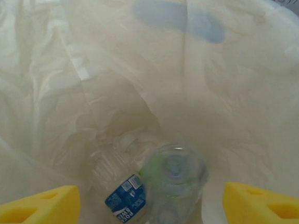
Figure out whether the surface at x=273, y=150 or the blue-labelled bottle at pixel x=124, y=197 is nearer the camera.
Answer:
surface at x=273, y=150
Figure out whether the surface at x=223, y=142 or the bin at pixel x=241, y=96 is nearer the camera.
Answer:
bin at pixel x=241, y=96
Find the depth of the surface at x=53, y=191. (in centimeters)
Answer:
8.2
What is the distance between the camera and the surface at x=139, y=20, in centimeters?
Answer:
19.4
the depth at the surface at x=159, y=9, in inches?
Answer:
7.1
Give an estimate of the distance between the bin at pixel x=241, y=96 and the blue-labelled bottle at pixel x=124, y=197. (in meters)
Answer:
0.221
